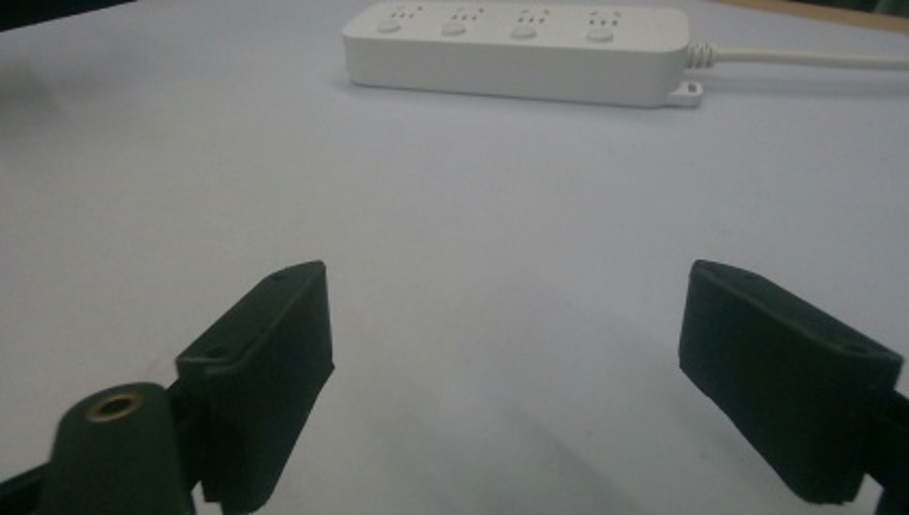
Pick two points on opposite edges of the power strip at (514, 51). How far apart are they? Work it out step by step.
True span: about 19.1 cm
Edges: (345, 44), (683, 58)
Span in the image = sqrt((683 - 345)^2 + (58 - 44)^2) = 338 px
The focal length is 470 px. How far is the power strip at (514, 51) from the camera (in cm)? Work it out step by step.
Depth = focal length * true span / span in the image = 470 * 19.1 / 338 = 26.6 cm
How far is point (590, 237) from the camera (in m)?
0.188
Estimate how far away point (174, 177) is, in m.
0.239
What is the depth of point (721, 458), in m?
0.124
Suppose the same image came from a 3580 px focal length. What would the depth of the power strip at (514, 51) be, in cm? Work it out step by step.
Depth = focal length * true span / span in the image = 3580 * 19.1 / 338 = 202.3 cm
